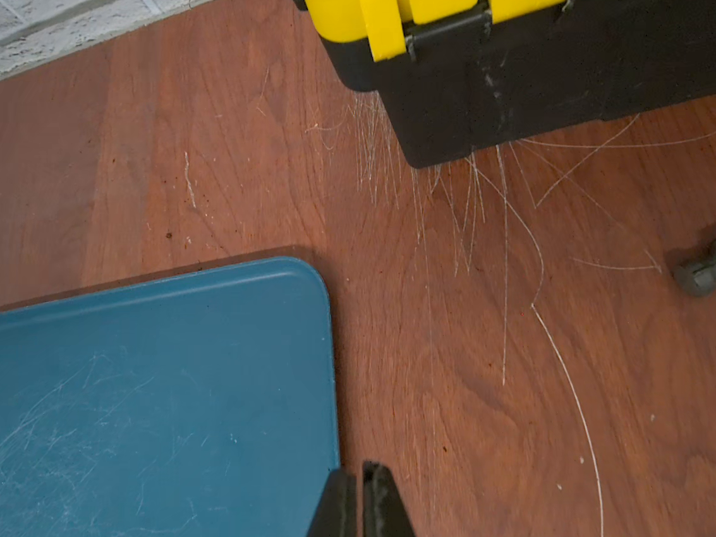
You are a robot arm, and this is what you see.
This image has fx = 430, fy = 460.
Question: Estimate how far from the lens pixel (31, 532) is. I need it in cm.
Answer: 29.0 cm

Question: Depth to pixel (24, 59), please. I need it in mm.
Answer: 472 mm

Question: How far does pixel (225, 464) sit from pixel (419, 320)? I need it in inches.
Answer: 5.6 in

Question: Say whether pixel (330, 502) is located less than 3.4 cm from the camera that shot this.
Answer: no

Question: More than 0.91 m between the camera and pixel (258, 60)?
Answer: no

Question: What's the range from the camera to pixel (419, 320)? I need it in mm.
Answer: 255 mm

